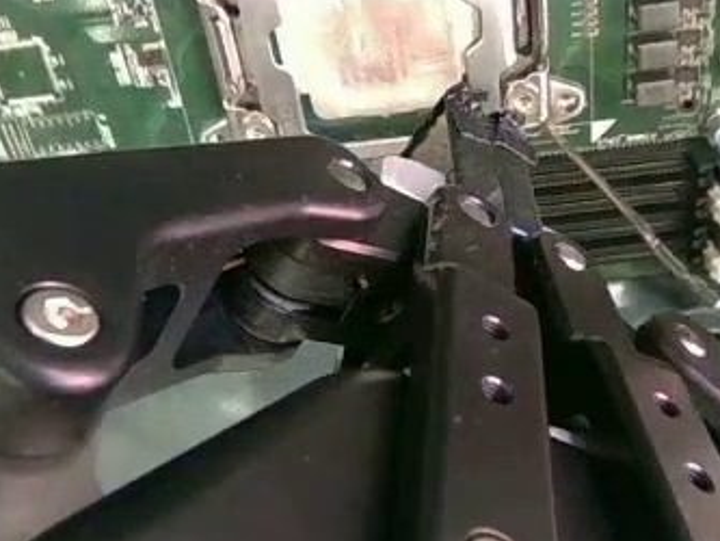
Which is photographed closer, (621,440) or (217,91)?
(621,440)

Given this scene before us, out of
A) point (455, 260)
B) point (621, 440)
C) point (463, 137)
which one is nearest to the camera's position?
point (621, 440)

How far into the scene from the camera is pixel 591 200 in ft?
0.778

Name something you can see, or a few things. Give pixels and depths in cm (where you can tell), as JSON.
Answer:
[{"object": "thin wire locking lever", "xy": [647, 236]}, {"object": "cpu cover", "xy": [225, 9], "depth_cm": 20.4}]

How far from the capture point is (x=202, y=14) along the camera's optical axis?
0.671 feet

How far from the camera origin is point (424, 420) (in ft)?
0.253

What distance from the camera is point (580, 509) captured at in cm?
8.3

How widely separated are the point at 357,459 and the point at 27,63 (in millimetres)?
179

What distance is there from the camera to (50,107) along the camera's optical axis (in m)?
0.227

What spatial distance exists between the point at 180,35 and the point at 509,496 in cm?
17.2

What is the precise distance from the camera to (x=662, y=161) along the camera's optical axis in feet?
0.751

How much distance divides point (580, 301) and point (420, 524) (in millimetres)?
57

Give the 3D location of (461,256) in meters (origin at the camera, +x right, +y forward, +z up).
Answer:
(0.013, 0.110, 0.002)

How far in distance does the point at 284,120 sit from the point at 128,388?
13.8 centimetres

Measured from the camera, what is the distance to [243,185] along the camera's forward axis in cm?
9.9

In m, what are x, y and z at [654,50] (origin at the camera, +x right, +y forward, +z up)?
(0.073, 0.205, 0.054)

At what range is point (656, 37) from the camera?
8.14 inches

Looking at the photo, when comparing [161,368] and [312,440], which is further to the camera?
[161,368]
